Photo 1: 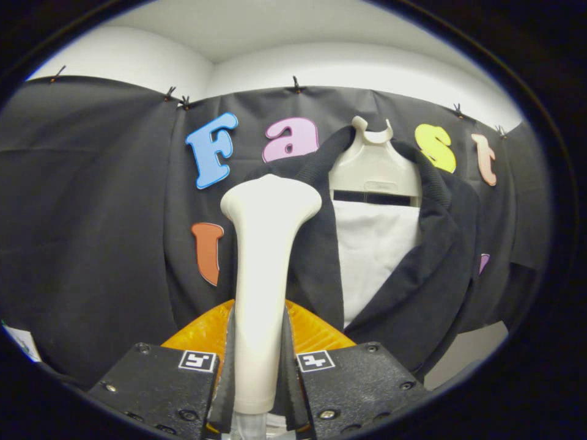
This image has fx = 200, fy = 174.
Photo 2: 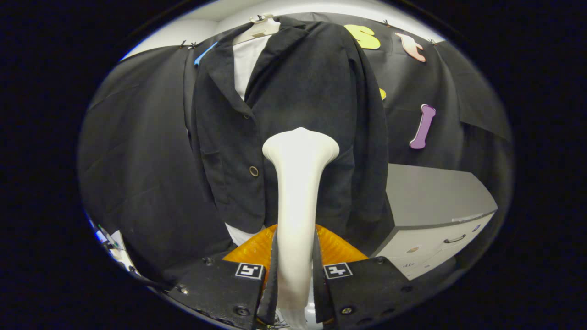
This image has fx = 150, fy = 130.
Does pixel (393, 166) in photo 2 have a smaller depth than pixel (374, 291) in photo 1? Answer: no
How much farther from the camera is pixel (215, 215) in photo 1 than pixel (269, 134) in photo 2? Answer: 435 mm
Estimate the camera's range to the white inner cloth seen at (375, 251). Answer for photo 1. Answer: about 233 mm
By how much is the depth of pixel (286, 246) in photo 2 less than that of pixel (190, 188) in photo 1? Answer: 631 mm
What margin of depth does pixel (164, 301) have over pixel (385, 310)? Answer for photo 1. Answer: about 455 mm
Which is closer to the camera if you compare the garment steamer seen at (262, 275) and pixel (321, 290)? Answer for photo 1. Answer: the garment steamer seen at (262, 275)
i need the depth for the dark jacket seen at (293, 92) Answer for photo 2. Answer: about 220 mm
